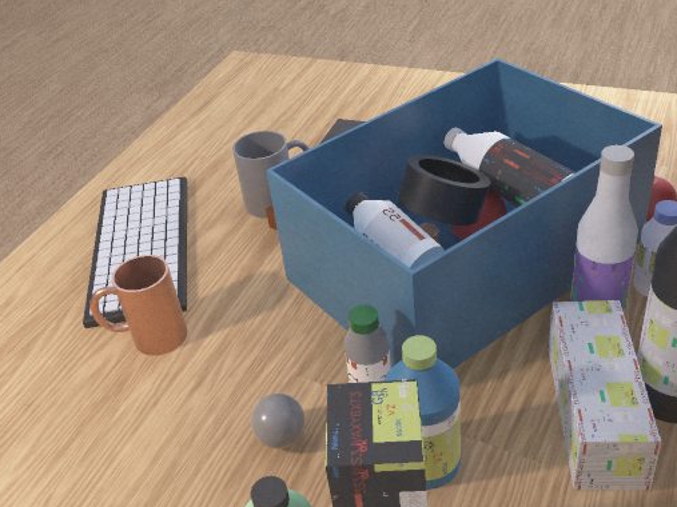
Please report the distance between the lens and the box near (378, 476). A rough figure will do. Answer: 58 centimeters
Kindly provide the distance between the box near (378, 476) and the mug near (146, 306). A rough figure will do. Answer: 44 centimeters
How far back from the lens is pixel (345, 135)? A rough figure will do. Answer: 100 centimeters
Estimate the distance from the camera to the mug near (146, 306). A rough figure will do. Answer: 93 centimeters
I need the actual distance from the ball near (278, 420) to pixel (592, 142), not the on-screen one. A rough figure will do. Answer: 54 centimeters
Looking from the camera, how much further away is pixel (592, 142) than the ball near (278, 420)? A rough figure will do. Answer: 22 centimeters
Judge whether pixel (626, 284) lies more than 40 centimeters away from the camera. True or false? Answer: true
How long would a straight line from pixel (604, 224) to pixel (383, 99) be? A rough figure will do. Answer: 65 centimeters
